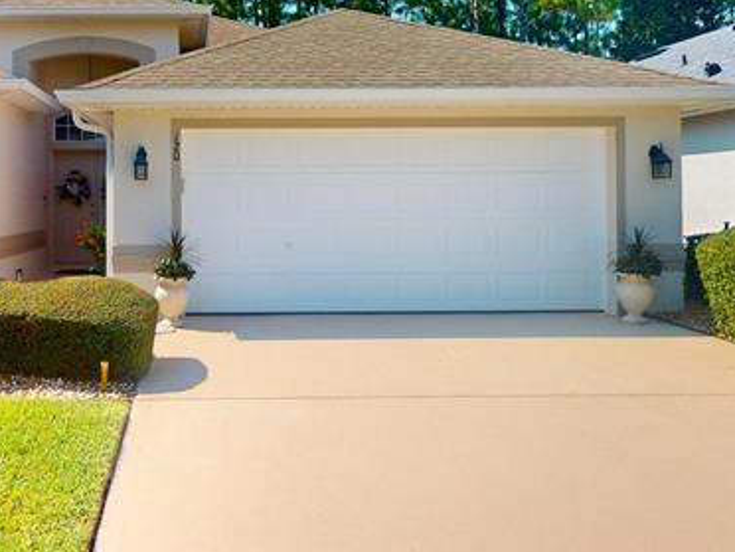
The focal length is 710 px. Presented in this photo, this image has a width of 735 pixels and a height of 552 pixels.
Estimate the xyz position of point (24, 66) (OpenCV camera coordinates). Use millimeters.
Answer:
(-6599, -4001, 12008)

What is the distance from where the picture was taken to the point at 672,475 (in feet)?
15.9

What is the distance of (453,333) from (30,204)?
8.04 m

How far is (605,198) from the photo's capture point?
9943mm

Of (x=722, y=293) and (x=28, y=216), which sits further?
(x=28, y=216)

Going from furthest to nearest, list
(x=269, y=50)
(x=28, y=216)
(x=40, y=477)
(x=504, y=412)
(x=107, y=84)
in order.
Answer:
1. (x=28, y=216)
2. (x=269, y=50)
3. (x=107, y=84)
4. (x=504, y=412)
5. (x=40, y=477)

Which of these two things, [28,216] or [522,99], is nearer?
[522,99]

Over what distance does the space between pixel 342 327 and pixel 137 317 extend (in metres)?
3.18

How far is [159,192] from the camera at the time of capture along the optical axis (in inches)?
337

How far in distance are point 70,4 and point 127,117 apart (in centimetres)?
531

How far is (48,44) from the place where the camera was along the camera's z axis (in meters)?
11.9

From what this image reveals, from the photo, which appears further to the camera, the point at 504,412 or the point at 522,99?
the point at 522,99

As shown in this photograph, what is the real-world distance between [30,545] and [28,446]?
126 cm

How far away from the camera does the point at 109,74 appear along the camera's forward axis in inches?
518

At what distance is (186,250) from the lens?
8877 millimetres

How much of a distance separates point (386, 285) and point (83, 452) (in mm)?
5598

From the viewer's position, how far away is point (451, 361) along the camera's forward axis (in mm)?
7307

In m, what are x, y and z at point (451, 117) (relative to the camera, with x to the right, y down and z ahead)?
(0.92, -2.08, 9.35)

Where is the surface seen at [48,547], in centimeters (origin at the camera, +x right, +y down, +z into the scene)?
(-151, 125, 319)

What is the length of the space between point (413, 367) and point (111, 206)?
14.0 ft

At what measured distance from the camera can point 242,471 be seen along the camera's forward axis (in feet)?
14.4

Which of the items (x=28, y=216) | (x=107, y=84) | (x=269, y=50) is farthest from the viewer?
(x=28, y=216)

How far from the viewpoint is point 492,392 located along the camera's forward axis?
636cm
